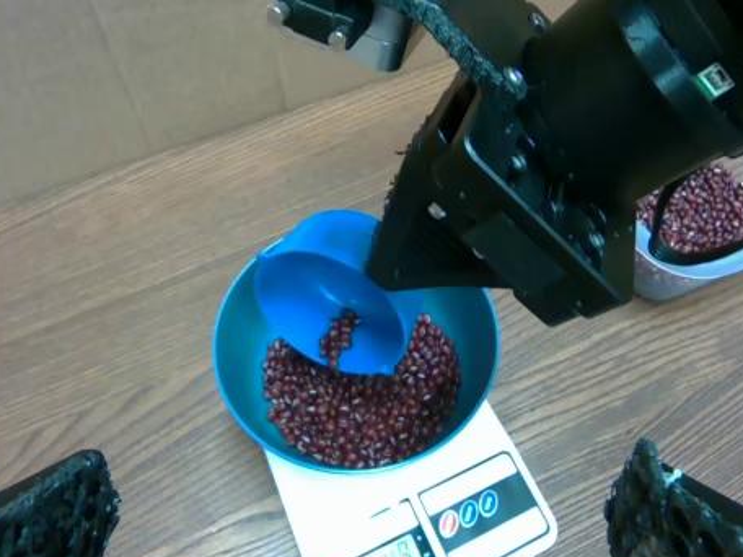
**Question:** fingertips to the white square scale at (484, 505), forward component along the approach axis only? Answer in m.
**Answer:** 0.172 meters

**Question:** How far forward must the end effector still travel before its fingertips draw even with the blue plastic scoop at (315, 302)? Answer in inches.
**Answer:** 7.6 inches

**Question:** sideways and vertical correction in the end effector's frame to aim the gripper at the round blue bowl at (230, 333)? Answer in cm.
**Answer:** left 8.7 centimeters, down 9.3 centimeters

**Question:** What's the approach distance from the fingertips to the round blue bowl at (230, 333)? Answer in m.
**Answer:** 0.212 meters

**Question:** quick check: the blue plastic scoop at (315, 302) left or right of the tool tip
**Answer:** left

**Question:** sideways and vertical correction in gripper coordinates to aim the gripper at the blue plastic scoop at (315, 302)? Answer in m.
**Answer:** left 0.032 meters, down 0.062 meters

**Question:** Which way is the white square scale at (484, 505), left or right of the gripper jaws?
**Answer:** right

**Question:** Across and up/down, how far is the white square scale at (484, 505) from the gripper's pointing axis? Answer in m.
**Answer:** right 0.072 meters, down 0.196 meters

